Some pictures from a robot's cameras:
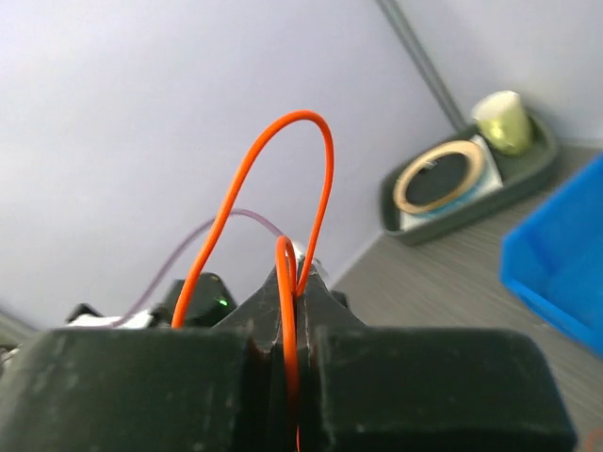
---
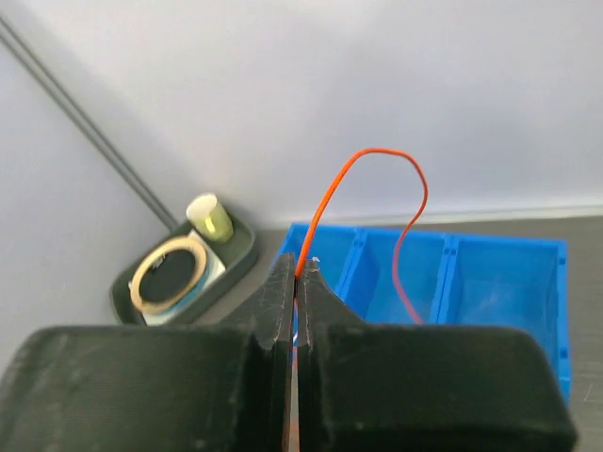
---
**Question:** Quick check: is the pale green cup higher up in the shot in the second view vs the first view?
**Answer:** no

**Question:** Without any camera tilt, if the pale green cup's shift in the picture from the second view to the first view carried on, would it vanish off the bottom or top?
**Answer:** top

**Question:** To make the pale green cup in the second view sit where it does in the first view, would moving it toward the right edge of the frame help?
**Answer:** yes

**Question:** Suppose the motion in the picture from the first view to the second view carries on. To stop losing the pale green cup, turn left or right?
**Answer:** left

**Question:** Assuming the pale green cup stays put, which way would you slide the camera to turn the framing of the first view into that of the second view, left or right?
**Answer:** right

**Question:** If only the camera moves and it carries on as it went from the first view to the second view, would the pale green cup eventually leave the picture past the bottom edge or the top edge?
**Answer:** the bottom edge

